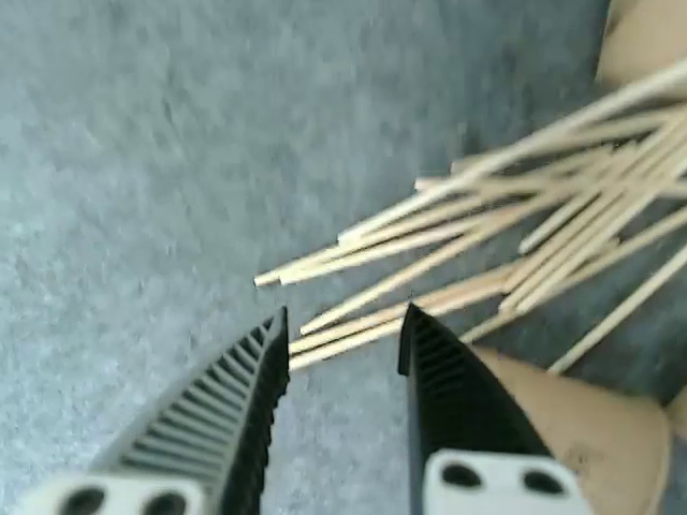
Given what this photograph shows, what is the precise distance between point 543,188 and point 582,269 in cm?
4.5

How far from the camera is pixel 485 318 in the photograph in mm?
249

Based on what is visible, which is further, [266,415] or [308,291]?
[308,291]

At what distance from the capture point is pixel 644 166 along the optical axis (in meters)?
0.23

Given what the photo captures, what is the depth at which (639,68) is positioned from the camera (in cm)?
21.2

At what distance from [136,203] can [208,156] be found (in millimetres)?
46

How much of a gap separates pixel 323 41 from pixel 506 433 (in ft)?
0.65

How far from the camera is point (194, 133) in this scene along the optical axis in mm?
243

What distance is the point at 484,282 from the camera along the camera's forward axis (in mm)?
245

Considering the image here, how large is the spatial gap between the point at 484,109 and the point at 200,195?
5.73 inches

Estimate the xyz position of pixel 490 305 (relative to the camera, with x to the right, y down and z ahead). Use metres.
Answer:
(0.079, 0.026, 0.247)

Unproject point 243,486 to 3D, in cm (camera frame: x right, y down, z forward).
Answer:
(-1.5, 4.0, 8.4)

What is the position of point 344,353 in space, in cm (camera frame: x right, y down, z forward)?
(0.5, 5.3, 25.8)

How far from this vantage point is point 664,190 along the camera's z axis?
0.23 meters

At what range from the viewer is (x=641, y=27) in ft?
0.67

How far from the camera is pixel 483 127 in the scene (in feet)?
0.76

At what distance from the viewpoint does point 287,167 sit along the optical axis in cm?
24.2

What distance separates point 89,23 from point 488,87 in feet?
0.64

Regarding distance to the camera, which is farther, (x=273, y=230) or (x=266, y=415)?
(x=273, y=230)

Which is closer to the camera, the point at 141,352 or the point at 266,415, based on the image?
the point at 266,415

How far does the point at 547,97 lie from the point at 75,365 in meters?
0.28
